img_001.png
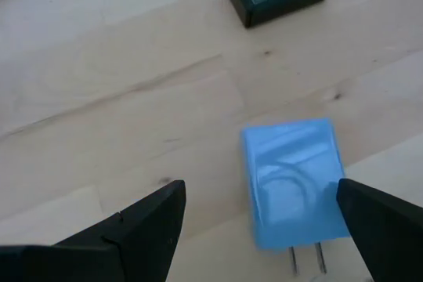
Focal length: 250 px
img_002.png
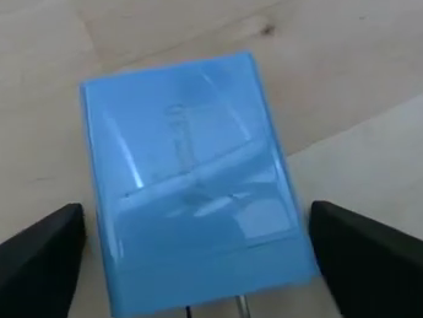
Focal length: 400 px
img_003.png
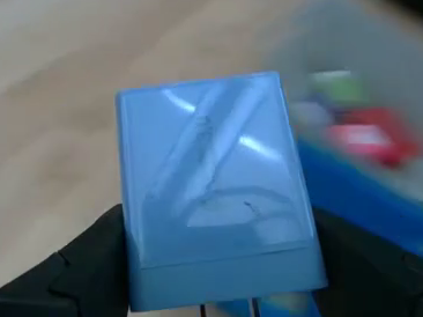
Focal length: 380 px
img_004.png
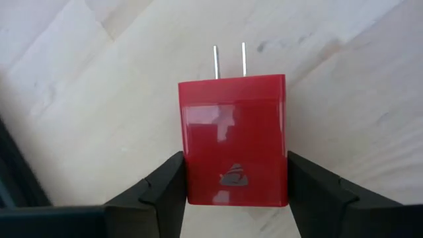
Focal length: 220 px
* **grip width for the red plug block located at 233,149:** 43 millimetres
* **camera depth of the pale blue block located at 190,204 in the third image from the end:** 84 millimetres
